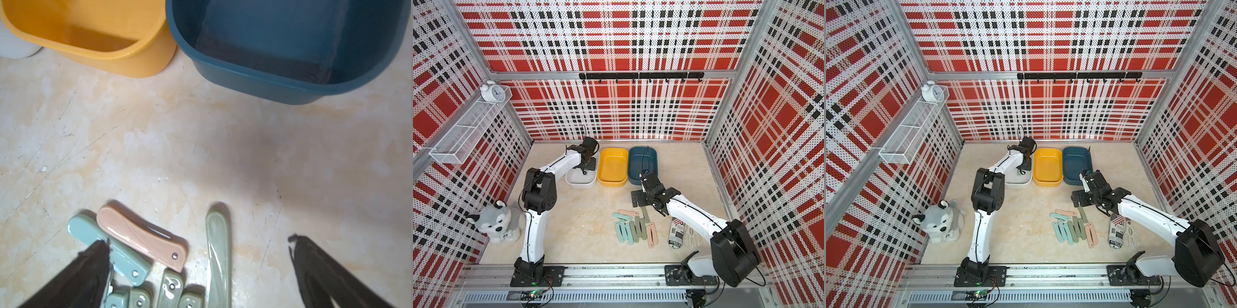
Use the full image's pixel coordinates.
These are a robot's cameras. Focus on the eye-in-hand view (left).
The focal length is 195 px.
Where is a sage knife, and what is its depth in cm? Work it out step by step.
Position in the image: (217, 259)
Edge pixels: (210, 264), (231, 264)
Size in pixels = 231 - 210 = 21 px
Real size: about 2.0 cm
Depth = focal length * real size / size in pixels = 195 * 2.0 / 21 = 18.6 cm
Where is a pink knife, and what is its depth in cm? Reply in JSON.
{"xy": [141, 237], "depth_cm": 19.3}
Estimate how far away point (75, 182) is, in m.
0.22
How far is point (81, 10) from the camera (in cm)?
23.9
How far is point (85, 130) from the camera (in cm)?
22.5
